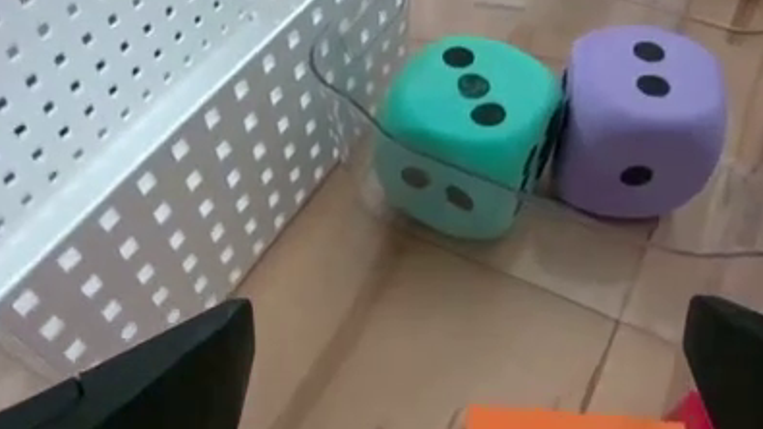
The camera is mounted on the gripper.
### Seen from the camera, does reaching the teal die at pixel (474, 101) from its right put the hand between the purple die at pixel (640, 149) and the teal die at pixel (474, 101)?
yes

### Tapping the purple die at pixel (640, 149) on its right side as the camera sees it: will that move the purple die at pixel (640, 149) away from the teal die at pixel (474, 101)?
no

